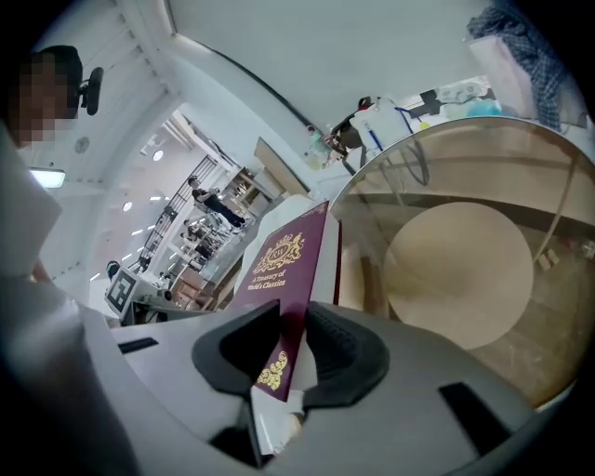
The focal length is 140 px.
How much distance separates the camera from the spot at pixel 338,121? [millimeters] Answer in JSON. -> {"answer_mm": 790}
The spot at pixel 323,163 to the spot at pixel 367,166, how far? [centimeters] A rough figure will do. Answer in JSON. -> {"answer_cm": 73}
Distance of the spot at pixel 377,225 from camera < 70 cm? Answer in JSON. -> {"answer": true}
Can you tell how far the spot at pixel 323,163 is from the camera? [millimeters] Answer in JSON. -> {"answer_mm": 1042}
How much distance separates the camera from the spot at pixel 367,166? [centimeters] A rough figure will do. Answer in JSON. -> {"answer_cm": 40}
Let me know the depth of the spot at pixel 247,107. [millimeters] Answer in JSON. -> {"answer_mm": 897}
